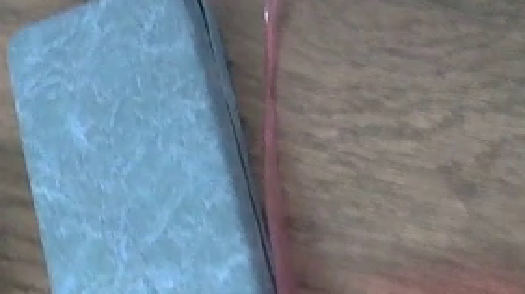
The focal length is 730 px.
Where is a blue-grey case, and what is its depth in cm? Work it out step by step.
Position in the image: (155, 239)
Opposite edges: (49, 271), (262, 228)
Apparent size = √((262 − 49)² + (271 − 228)²) = 217 px
Actual size ≈ 6.8 cm
Depth = focal length × actual size / apparent size = 730 × 6.8 / 217 = 22.9 cm
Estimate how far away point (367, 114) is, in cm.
24.1
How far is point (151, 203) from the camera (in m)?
0.22
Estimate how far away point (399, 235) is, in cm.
23.3
